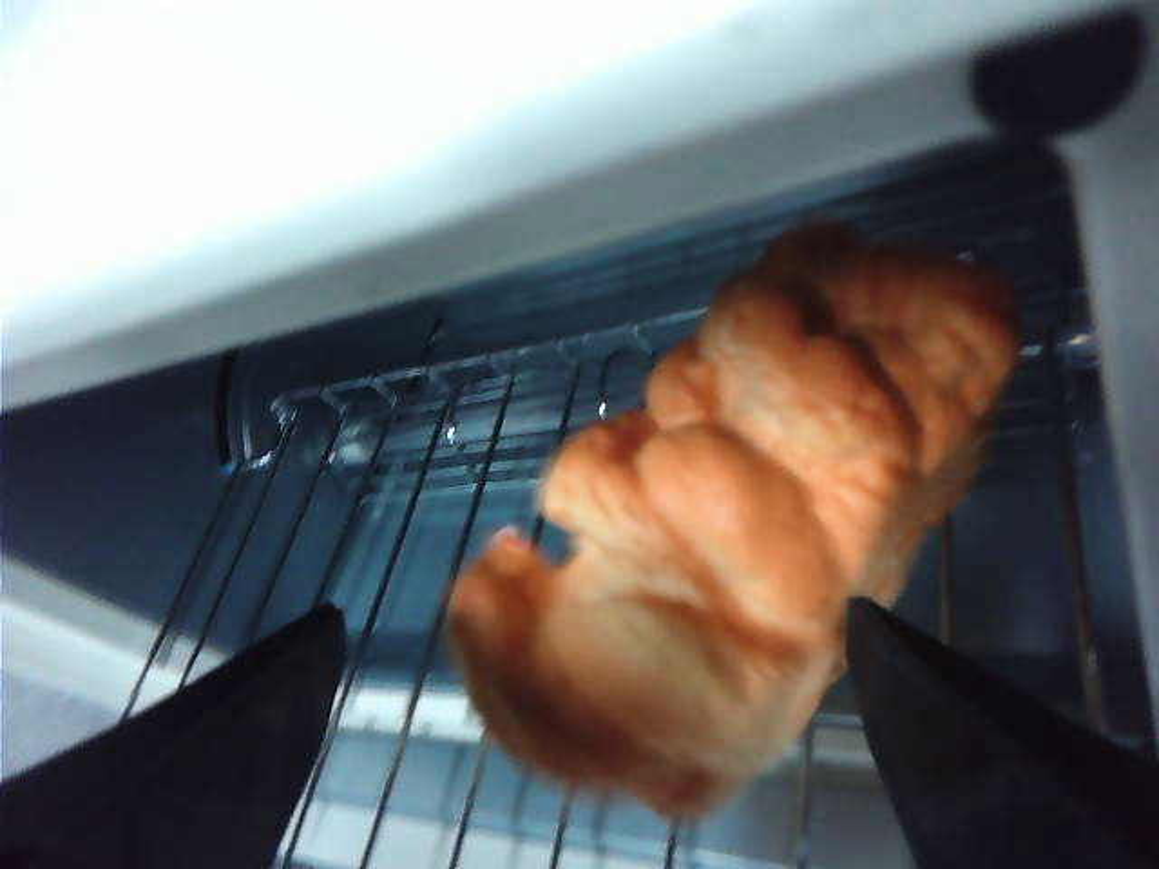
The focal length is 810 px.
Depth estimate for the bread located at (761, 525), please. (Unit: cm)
~11.3 cm
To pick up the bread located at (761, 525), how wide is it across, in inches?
~1.7 in
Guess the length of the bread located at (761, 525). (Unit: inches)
~4.0 in
